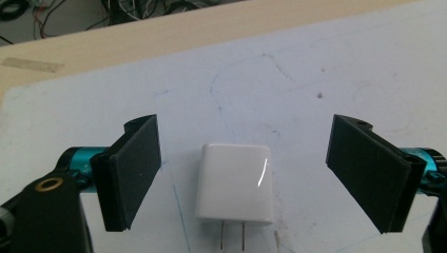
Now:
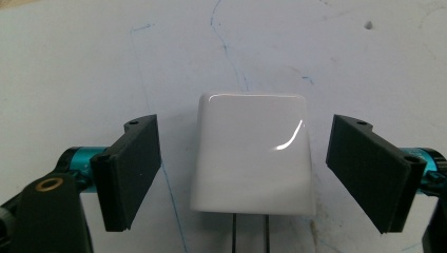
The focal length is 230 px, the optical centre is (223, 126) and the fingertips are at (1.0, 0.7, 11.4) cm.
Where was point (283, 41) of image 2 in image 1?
[260, 105]
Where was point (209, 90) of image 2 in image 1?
[208, 139]
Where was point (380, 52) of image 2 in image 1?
[326, 114]
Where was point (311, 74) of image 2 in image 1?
[279, 129]
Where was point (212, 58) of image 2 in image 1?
[211, 116]
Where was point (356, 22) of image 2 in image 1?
[311, 93]
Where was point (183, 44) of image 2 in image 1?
[191, 105]
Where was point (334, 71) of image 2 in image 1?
[295, 127]
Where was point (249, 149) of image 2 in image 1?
[233, 180]
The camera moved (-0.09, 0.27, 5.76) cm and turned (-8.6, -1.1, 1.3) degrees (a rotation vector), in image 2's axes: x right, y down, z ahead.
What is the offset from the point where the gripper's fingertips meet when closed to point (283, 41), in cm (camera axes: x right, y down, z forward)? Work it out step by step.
In image 1: (260, 105)
Lens distortion: small
Corrected for the turn = (260, 105) rotated by (8.6, 1.1, -1.3) degrees = (265, 68)
Shift in y = 68 - 41 = 27 px
Pixels from centre = 68 - 126 = -58 px
Depth = (focal length × move down - pixels from centre × move ahead) / shift = (230 × 0.27 - (-58) × 5.76) / 27 = (62.1 - (-334.08)) / 27 = 396.18 / 27 = 14.7 cm
Right of the camera = (x - centre x) × depth / focal length = (283 - 223) × 14.7 / 230 = 3.8 cm
Down from the camera = (y - centre y) × depth / focal length = (41 - 126) × 14.7 / 230 = -5.4 cm
From the fingertips = (right, down, depth) - fingertips = (3.8, -5.4, 14.7) - (1.0, 0.7, 11.4) = (2.8, -6.1, 3.3) cm
Between the fingers? no
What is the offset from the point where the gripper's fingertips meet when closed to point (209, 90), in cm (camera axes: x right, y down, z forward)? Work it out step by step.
In image 1: (208, 139)
Lens distortion: small
Corrected for the turn = (208, 139) rotated by (8.6, 1.1, -1.3) degrees = (212, 105)
Shift in y = 105 - 90 = 15 px
Pixels from centre = 105 - 126 = -21 px
Depth = (focal length × move down - pixels from centre × move ahead) / shift = (230 × 0.27 - (-21) × 5.76) / 15 = (62.1 - (-120.96)) / 15 = 183.06 / 15 = 12.2 cm
Right of the camera = (x - centre x) × depth / focal length = (209 - 223) × 12.2 / 230 = -0.7 cm
Down from the camera = (y - centre y) × depth / focal length = (90 - 126) × 12.2 / 230 = -1.9 cm
From the fingertips = (right, down, depth) - fingertips = (-0.7, -1.9, 12.2) - (1.0, 0.7, 11.4) = (-1.7, -2.6, 0.8) cm
Between the fingers? no
